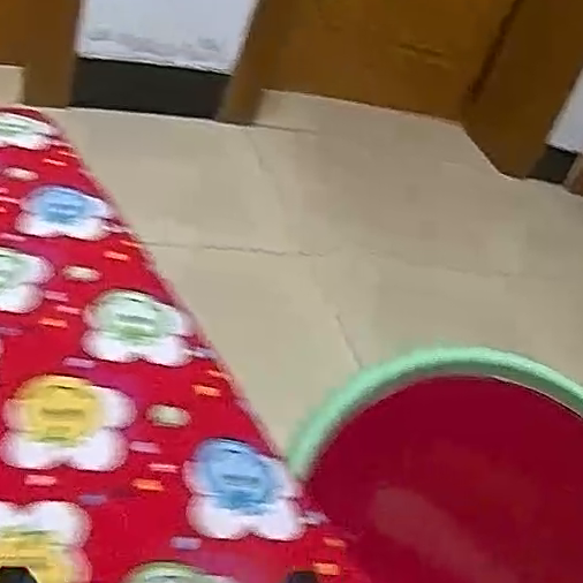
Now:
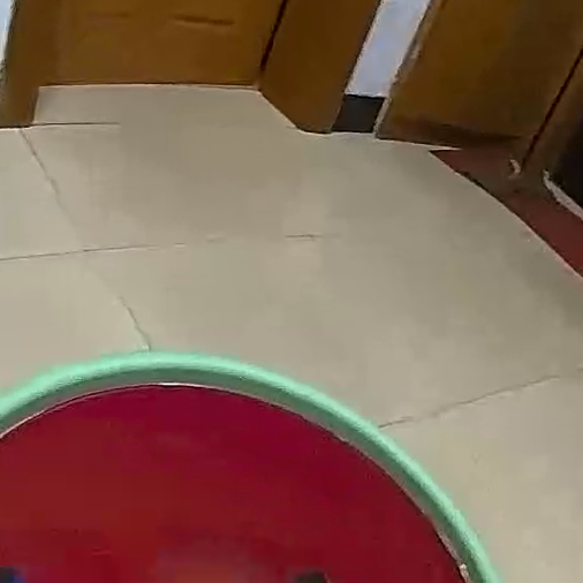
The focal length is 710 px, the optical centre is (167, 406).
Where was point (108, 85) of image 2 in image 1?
[324, 98]
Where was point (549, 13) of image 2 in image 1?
out of view
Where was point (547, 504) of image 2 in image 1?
out of view
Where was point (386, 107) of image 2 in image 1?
[580, 163]
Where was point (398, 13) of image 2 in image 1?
out of view
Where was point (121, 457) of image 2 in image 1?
[447, 432]
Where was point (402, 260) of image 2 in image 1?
[582, 314]
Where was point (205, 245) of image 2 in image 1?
[409, 268]
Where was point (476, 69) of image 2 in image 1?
out of view
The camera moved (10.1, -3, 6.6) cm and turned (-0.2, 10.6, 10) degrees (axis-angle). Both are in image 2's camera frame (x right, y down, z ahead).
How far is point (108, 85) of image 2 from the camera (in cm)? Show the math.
Match in image 1: (324, 98)
Lens distortion: too large to triangulate
Depth by eye ≈ 176.4 cm
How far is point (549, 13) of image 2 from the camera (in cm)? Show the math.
Match in image 1: out of view, so can't triangulate
Depth by eye ≈ 181.0 cm
